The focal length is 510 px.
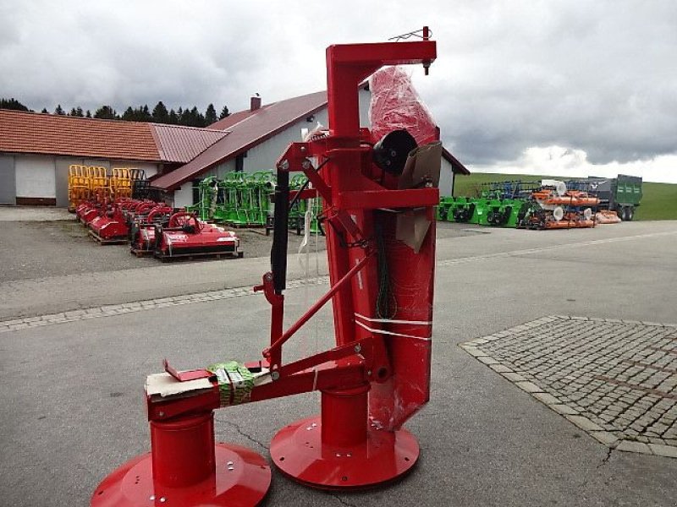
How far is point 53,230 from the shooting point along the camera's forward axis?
679 inches

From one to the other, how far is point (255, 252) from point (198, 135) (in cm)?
1920

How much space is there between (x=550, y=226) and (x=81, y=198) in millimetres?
21685

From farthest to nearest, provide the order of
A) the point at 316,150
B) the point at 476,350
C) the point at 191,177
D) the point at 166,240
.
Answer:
1. the point at 191,177
2. the point at 166,240
3. the point at 476,350
4. the point at 316,150

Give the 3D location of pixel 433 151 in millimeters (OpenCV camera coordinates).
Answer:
(483, -517, 2588)

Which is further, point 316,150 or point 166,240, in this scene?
point 166,240

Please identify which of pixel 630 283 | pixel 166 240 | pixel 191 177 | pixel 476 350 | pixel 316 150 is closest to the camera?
pixel 316 150

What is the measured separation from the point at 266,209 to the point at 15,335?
1442 centimetres

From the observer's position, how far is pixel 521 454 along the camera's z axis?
3.30m

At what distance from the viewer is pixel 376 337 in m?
3.06

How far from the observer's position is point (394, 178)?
2.82 m

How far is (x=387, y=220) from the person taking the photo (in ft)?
10.3

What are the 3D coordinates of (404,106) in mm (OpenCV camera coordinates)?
(372, -821, 2855)

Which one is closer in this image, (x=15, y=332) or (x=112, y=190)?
(x=15, y=332)

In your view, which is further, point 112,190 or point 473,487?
point 112,190

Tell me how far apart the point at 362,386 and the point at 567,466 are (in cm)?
138

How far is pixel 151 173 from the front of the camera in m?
28.5

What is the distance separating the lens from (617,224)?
1096 inches

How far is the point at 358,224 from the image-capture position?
3098 mm

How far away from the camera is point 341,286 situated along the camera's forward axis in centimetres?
293

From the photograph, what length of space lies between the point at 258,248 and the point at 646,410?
11.4m

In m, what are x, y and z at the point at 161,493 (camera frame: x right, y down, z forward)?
(-0.91, 1.24, 2.62)

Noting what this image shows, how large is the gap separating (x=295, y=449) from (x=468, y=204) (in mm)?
23739
